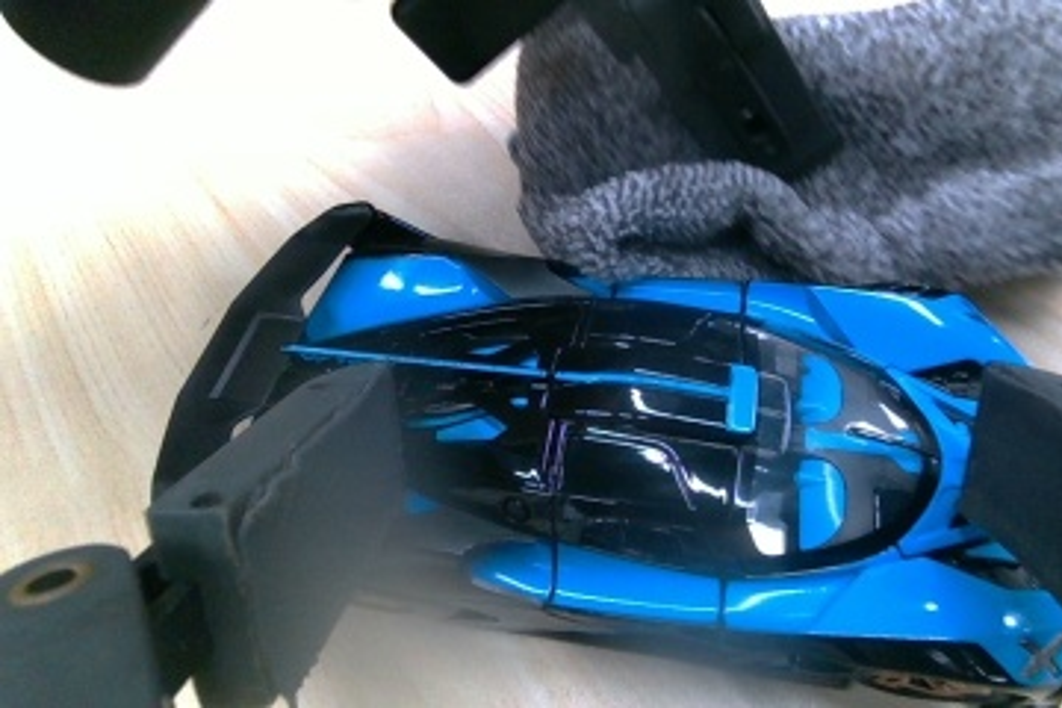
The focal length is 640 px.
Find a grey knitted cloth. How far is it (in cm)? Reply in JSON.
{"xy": [1028, 113], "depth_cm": 12.5}
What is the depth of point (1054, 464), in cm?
7.1
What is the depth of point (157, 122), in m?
0.204
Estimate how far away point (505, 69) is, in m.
0.207
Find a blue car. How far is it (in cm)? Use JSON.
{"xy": [688, 438], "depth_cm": 9.4}
